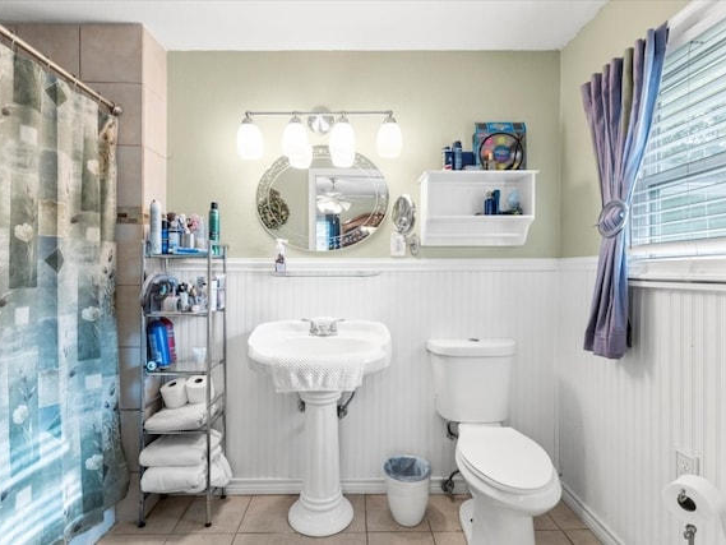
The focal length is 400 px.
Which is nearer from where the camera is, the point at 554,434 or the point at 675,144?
the point at 675,144

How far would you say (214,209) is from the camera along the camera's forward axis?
1883 millimetres

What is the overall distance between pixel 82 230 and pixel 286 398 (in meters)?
1.19

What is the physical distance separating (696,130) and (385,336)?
133cm

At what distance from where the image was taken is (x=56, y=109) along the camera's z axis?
143 centimetres

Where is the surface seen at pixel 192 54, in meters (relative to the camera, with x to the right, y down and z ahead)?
(-0.87, -1.11, 2.03)

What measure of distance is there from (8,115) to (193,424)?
4.34 feet

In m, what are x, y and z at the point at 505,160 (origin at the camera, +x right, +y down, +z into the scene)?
(0.70, -0.56, 2.03)

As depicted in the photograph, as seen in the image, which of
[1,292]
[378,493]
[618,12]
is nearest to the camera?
[1,292]

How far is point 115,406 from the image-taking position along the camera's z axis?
1755 millimetres

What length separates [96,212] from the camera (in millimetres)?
1628

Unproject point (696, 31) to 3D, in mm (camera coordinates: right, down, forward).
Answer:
(1057, -767, 1324)

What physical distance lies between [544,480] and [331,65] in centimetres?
203

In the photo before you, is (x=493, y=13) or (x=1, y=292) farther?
(x=493, y=13)

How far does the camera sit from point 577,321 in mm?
1935

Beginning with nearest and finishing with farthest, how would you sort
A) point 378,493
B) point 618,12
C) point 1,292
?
point 1,292 → point 618,12 → point 378,493

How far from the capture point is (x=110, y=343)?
172cm

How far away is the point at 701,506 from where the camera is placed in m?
1.13

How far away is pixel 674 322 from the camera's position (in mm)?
1367

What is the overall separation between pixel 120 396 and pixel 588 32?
269cm

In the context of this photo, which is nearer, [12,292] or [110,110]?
[12,292]

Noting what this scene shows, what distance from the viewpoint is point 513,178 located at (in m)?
2.04

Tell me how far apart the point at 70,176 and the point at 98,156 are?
0.22 metres
